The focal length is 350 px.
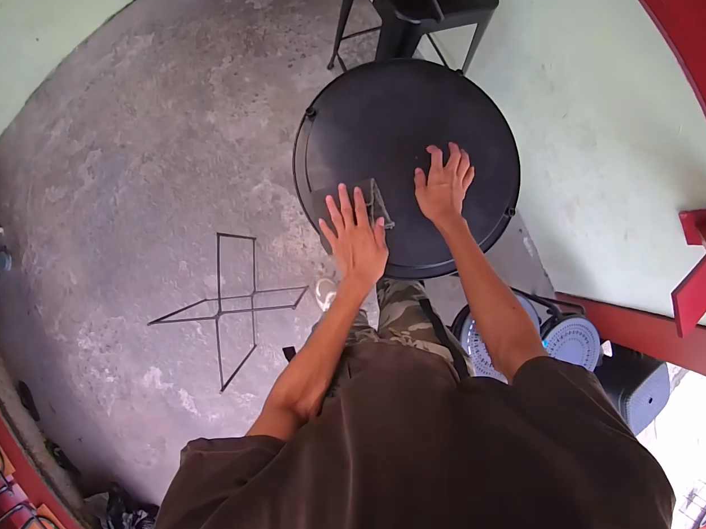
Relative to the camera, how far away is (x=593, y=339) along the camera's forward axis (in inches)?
38.09

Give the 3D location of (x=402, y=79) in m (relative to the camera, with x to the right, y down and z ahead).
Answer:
(0.096, -0.369, 0.617)

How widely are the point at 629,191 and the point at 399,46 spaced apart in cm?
74.8

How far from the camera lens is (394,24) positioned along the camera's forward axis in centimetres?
67.1

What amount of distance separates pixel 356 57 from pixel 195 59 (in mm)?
758

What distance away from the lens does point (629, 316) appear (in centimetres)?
100.2

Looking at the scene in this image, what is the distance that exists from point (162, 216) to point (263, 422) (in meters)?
1.30

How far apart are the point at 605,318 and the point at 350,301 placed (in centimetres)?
122.6

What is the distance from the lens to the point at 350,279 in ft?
1.77

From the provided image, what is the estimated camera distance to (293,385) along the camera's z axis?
40.3 cm

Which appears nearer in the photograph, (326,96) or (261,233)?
(326,96)

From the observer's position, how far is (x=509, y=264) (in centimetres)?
145.1

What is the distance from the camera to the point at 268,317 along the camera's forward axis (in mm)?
1373

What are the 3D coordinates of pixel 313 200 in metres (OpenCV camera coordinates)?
(-0.074, -0.121, 0.641)

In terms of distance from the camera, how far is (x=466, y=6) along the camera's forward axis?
64.5 cm

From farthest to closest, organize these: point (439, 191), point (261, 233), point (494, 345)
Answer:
point (261, 233), point (439, 191), point (494, 345)

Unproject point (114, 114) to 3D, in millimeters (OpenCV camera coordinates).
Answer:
(-1158, -726, 1268)

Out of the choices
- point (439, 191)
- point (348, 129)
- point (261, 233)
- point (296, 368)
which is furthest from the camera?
point (261, 233)

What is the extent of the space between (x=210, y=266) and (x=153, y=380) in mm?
655

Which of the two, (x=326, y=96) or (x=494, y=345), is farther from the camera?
(x=326, y=96)

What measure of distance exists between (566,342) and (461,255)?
0.78 metres

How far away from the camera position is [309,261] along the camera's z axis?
1.39 m

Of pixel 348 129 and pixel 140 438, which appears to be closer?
pixel 348 129
